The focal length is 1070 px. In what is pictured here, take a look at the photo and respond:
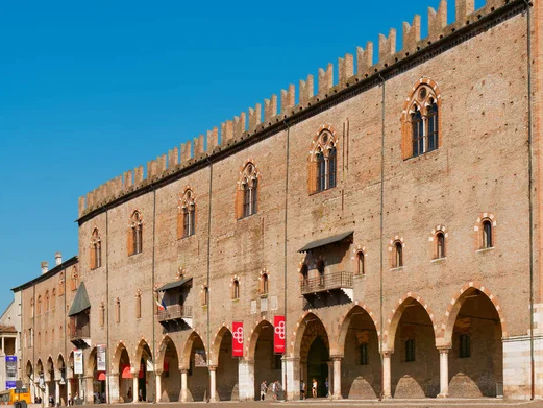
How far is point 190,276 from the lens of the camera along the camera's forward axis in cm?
5278

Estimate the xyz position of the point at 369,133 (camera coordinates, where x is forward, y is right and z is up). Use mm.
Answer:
(40418, 3710, 2684)

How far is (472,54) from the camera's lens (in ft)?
116

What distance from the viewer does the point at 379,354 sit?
40.7 m

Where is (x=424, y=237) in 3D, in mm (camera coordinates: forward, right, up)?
(36861, 5292, -1152)

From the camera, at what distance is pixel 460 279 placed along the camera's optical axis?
3489cm

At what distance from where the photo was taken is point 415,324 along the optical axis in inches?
1591

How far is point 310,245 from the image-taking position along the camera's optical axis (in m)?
42.3

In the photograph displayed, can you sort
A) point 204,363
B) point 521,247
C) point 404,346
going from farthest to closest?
point 204,363, point 404,346, point 521,247

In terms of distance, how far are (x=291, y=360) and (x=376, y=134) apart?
34.2ft

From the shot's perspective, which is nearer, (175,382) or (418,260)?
(418,260)

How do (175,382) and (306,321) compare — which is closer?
(306,321)

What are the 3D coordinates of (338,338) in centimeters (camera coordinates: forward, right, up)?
(4101, 256, -516)

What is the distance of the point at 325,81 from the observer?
4367 centimetres

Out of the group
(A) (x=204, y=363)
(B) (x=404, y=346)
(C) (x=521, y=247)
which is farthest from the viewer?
(A) (x=204, y=363)

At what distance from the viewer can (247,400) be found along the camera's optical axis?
48254 millimetres

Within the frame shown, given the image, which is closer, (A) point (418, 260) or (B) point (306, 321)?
(A) point (418, 260)

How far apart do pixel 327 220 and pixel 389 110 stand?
5.49 meters

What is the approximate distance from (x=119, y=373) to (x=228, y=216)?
17.3 m

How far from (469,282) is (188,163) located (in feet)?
76.2

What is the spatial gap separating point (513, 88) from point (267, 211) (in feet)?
52.2

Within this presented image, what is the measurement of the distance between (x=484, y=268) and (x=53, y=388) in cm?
4948

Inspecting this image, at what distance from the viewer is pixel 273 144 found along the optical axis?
4702 centimetres
